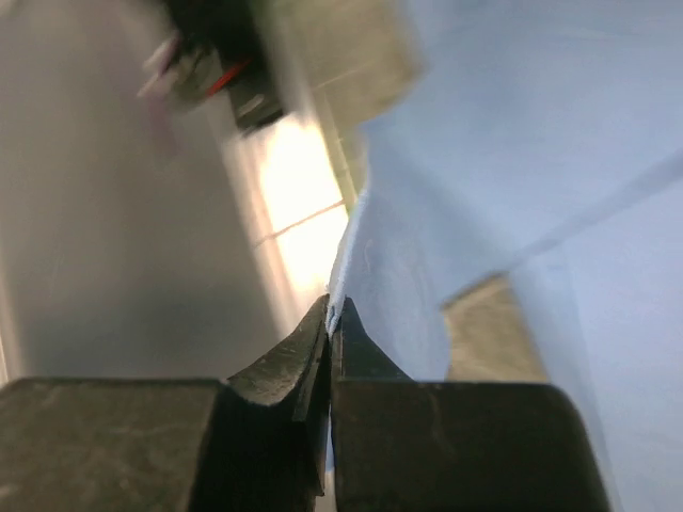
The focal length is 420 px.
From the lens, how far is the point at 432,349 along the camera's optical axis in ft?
1.089

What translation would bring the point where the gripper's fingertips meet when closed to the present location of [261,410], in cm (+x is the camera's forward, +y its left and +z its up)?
(-10.6, 0.4, 0.2)

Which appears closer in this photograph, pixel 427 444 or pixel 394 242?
pixel 427 444

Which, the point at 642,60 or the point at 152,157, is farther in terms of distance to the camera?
the point at 152,157

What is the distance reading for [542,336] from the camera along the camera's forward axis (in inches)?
12.30

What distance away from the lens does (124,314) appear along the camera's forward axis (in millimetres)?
466

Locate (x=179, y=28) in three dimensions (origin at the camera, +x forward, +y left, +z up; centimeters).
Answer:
(34.8, 14.2, 18.9)

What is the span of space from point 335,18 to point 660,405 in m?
0.405

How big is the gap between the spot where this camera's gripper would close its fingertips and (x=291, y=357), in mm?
60

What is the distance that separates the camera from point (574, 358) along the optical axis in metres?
0.304

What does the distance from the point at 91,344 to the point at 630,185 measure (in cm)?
55.7

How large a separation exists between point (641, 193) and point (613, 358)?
11.9cm

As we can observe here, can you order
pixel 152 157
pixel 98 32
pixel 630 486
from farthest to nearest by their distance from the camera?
1. pixel 98 32
2. pixel 152 157
3. pixel 630 486

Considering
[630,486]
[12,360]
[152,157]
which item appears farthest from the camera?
[12,360]

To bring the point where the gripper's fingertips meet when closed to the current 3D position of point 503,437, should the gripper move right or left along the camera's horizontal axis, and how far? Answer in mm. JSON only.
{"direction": "right", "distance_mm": 17}

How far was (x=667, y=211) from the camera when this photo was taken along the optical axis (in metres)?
0.287

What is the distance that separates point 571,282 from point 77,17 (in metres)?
0.622

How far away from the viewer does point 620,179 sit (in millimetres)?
298

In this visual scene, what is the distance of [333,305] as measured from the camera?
13.2 cm

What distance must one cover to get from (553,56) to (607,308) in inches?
7.62

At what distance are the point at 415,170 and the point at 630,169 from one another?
0.510ft

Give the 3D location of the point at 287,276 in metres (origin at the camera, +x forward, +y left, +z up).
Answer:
(0.391, 0.058, -0.021)

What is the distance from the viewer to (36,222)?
0.527m

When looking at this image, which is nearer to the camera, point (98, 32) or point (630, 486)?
point (630, 486)

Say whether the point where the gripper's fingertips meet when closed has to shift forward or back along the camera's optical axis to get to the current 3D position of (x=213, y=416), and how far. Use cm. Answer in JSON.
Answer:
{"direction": "back", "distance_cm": 11.7}

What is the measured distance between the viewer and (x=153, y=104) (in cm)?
46.2

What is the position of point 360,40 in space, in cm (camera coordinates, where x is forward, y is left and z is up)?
(37.4, -0.9, 19.2)
